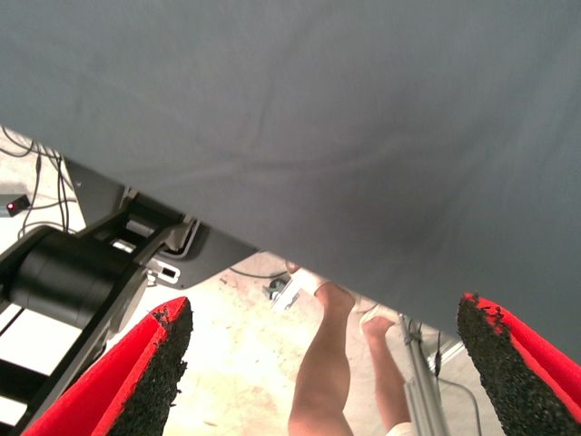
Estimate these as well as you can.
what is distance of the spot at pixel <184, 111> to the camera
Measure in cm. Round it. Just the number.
24
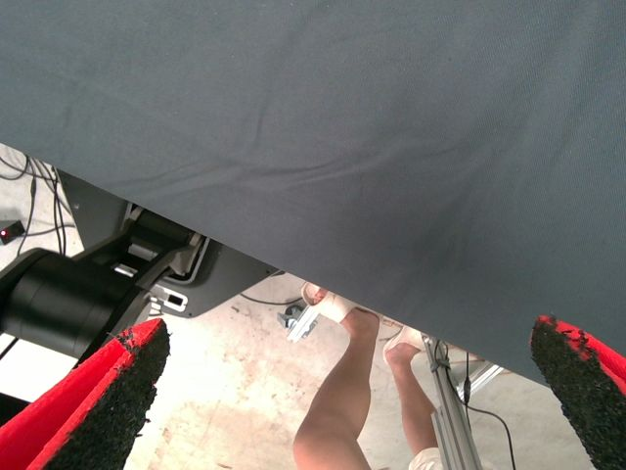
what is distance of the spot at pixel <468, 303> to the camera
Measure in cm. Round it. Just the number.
30
